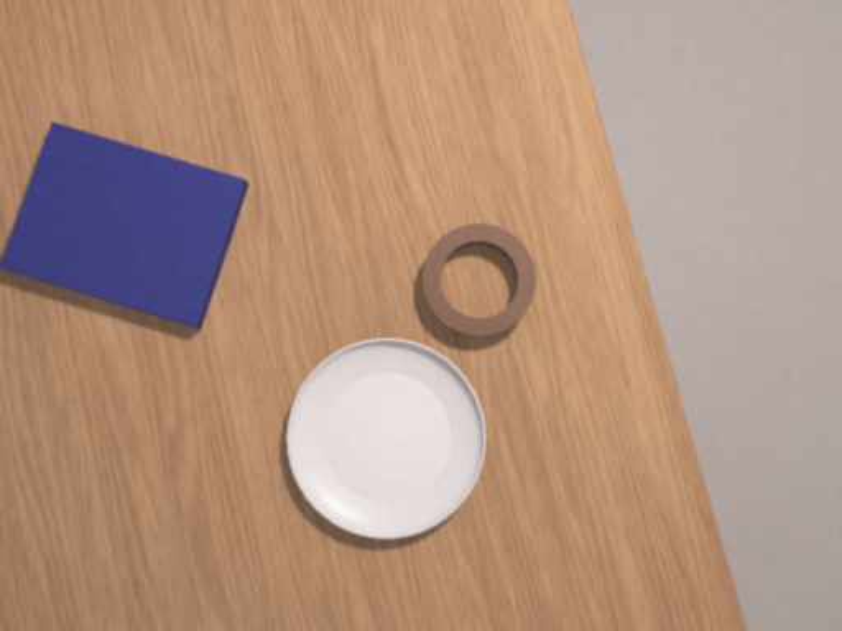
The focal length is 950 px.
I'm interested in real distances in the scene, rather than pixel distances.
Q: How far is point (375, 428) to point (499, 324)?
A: Around 15.7 centimetres
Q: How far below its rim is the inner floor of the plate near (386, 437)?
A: Around 1.8 centimetres
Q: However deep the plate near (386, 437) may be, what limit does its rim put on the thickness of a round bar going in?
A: Around 18.7 centimetres
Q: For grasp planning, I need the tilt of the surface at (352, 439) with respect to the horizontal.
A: Around 0 degrees
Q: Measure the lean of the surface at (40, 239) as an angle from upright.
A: Around 90 degrees
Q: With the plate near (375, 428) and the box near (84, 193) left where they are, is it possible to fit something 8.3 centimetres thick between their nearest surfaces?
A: Yes
